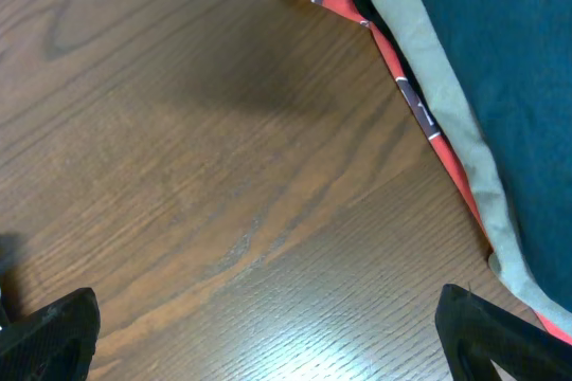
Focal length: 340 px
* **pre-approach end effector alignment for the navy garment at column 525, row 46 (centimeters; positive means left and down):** -14.5, -6.5
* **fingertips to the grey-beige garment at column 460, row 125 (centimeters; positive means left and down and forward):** -12.0, -1.9, +13.7
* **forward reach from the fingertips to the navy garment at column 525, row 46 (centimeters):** 13.5
